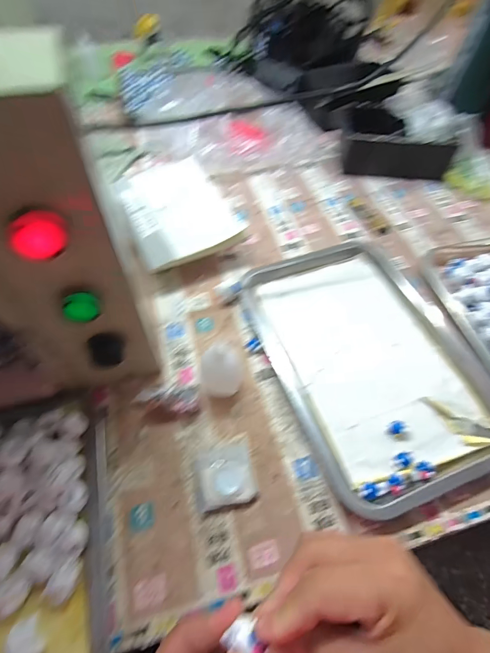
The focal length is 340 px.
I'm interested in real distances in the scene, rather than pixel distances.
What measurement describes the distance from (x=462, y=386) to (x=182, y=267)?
37.5cm

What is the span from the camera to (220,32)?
4.507 feet

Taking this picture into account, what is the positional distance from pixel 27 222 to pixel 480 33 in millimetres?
720

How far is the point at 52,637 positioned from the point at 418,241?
23.78 inches

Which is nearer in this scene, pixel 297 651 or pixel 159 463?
pixel 297 651

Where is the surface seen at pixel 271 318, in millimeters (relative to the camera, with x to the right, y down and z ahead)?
(33, -10, 426)

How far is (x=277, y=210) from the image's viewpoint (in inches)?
21.80

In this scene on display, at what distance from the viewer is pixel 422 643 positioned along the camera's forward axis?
0.163 metres

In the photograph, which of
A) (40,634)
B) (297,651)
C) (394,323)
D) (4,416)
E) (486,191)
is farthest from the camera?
(486,191)

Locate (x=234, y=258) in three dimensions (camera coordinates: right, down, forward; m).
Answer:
(-0.015, -0.097, 0.493)

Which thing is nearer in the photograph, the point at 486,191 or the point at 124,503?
the point at 124,503

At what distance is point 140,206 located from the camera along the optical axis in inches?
19.26

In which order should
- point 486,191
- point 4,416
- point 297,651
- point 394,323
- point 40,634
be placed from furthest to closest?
point 486,191 → point 394,323 → point 4,416 → point 40,634 → point 297,651

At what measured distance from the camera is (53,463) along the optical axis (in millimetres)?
300

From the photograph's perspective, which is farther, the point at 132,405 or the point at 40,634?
the point at 132,405

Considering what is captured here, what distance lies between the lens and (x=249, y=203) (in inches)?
21.93

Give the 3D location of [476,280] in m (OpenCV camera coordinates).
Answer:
(0.306, -0.060, 0.456)

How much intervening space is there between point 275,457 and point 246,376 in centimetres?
9.3

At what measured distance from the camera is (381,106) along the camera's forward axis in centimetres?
59.4

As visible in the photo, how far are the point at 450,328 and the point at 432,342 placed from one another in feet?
0.096

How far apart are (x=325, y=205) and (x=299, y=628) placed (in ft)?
1.734

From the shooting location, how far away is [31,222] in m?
0.192

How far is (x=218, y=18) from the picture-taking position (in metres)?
1.351
